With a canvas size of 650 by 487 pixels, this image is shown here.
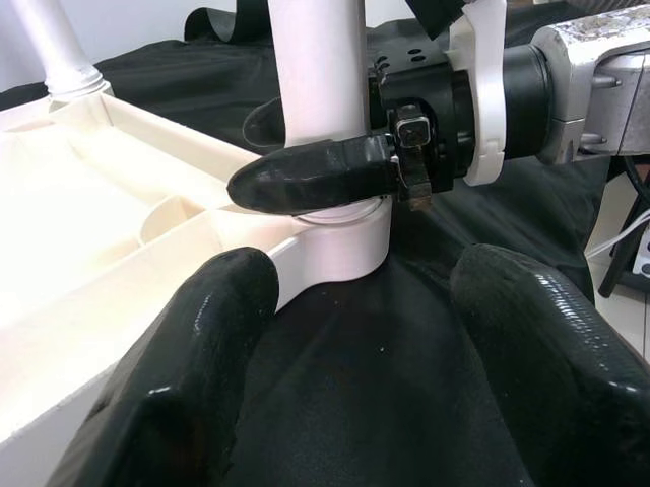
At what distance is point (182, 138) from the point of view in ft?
0.97

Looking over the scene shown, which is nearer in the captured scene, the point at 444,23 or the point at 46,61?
the point at 444,23

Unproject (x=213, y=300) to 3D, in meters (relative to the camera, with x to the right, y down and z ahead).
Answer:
(-0.020, 0.010, 0.072)

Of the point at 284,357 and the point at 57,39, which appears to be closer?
the point at 284,357

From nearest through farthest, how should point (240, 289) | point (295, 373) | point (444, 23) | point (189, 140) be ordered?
point (240, 289), point (444, 23), point (295, 373), point (189, 140)

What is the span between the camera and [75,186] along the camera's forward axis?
32.0 cm

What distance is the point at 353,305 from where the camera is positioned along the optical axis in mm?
208

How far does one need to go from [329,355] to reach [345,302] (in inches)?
1.21

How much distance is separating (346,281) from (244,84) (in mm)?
294

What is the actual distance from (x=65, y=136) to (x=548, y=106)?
0.34 meters

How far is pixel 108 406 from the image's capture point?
5.7cm

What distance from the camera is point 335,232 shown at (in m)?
0.19

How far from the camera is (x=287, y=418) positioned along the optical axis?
0.17 meters

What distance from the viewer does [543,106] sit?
15.9cm

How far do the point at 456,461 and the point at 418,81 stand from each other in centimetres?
14.2

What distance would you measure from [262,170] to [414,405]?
0.372 ft

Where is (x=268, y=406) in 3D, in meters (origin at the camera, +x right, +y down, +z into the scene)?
(-0.024, 0.067, 0.170)

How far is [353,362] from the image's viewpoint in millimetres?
185

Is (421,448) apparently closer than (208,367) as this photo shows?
No

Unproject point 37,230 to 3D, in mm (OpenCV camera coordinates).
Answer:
(-191, -10, 272)

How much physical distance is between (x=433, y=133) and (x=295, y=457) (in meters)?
0.13

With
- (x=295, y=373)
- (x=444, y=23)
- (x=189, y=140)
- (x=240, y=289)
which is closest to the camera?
(x=240, y=289)

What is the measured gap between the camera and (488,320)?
0.277ft
